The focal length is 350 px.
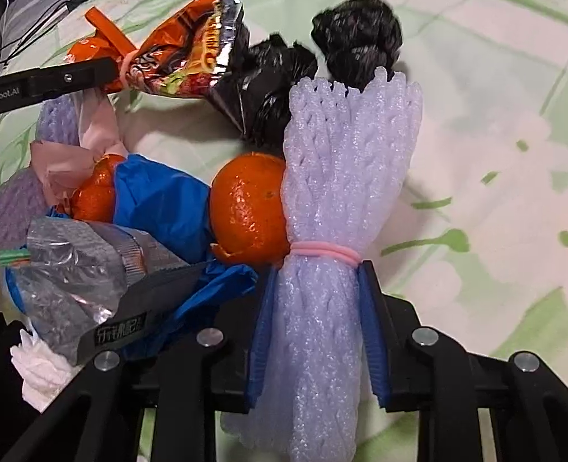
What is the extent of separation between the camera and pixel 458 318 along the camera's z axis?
0.127 meters

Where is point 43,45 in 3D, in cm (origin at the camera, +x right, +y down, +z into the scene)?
(-41.4, -28.3, 40.5)

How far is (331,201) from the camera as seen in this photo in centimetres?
11.9

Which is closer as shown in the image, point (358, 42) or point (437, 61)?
point (358, 42)

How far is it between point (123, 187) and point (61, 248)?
0.045m

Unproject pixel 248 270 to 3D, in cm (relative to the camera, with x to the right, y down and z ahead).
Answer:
(-1.5, 1.7, 14.4)

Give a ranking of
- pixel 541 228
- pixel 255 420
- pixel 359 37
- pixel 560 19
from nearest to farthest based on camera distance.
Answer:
pixel 255 420 < pixel 541 228 < pixel 359 37 < pixel 560 19

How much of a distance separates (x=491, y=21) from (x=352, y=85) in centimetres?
17.6

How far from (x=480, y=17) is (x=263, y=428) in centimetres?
34.5

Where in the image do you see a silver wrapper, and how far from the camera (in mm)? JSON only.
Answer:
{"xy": [93, 261], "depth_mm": 110}

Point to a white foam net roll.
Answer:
(346, 167)

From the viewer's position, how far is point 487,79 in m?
0.196

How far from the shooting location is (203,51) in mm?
177

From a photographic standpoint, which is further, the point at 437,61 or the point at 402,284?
the point at 437,61

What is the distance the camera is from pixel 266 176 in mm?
158

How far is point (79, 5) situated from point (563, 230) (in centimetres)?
80.1

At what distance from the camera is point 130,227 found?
133 mm

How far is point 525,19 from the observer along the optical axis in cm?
21.5

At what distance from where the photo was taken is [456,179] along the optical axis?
0.530 feet
